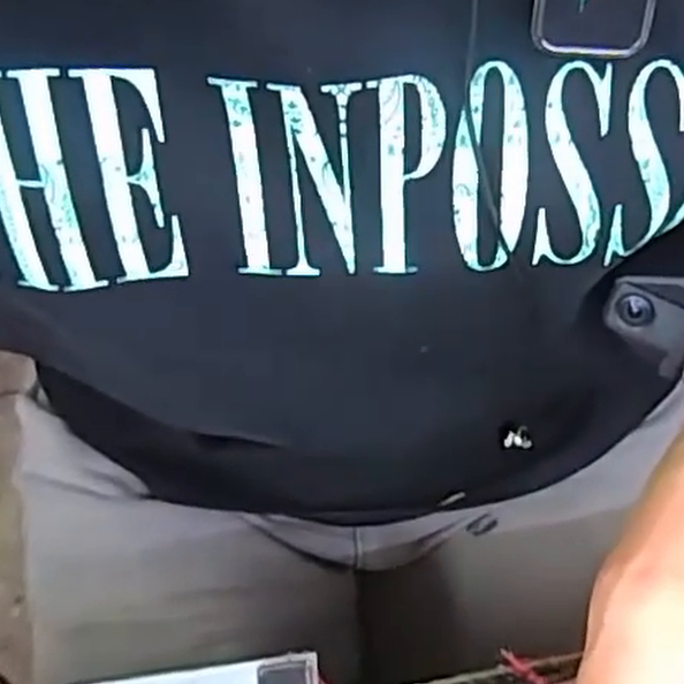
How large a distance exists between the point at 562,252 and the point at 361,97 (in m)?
0.074

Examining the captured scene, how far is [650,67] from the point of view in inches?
8.29

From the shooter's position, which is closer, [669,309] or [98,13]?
[98,13]

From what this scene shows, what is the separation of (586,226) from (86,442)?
305mm

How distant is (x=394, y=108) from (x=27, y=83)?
0.084 m

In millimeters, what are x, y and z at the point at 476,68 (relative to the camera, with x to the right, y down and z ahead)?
(32, -66, 212)

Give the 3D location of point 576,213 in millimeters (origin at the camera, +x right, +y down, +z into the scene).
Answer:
(63, -35, 236)

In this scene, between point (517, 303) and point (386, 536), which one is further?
point (386, 536)

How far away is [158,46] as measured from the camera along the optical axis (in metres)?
0.206

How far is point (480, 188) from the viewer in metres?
0.233

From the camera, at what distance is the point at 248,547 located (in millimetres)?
452

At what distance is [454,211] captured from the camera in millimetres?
238

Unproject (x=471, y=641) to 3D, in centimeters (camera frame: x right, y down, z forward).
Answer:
(6.1, 13.5, 42.3)

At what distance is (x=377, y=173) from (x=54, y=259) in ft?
0.282

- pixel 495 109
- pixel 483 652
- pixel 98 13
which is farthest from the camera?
pixel 483 652

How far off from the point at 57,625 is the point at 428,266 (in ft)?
1.011

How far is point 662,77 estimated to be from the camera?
0.212m

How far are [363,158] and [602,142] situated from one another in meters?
0.060

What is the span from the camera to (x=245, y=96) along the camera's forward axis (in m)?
0.215

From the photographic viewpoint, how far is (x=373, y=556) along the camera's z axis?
0.449 m

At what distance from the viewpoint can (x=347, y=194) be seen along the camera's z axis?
0.236 metres

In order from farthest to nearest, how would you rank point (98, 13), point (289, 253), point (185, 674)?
point (185, 674)
point (289, 253)
point (98, 13)
